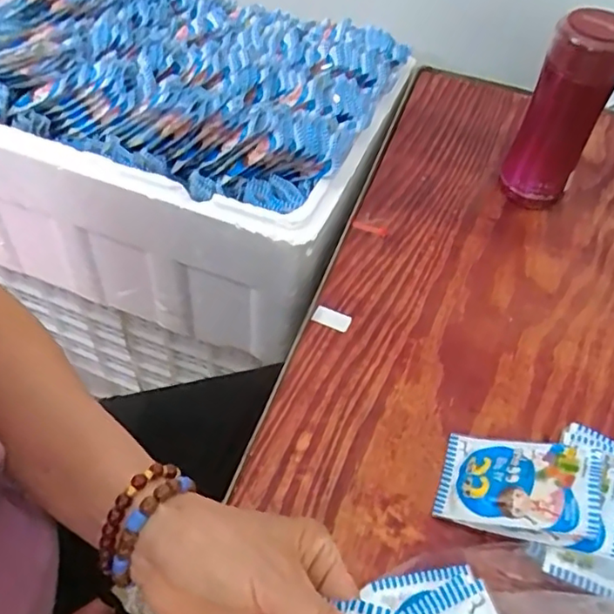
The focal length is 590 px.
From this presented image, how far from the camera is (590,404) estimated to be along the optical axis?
479 mm

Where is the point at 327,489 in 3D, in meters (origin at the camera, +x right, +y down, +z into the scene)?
(0.015, 0.129, 0.424)

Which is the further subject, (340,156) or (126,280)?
(126,280)

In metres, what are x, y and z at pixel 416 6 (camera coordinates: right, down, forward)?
(0.180, -0.492, 0.936)

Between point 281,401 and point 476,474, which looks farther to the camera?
point 281,401

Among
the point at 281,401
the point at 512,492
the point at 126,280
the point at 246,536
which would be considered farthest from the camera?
the point at 126,280

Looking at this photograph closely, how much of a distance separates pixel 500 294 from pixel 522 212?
115mm

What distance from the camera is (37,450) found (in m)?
0.332

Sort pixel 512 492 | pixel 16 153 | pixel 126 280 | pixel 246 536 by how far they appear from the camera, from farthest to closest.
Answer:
pixel 126 280
pixel 16 153
pixel 512 492
pixel 246 536

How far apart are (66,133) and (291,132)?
0.276m

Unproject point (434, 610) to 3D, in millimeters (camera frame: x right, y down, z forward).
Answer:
(75, 179, 355)

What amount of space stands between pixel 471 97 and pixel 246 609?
0.649 m

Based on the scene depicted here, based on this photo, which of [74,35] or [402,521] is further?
[74,35]

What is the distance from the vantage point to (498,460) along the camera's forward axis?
16.61 inches

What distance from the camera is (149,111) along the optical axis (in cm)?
63.5

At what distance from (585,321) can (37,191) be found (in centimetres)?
57.5

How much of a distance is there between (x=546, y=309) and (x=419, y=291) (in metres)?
0.114

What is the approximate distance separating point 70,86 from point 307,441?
482mm

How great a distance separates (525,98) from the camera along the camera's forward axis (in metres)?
0.735

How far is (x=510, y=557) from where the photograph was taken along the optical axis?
38.3 cm

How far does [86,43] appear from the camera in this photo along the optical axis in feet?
2.277

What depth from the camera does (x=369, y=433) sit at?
0.452 metres

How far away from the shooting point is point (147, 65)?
0.674m
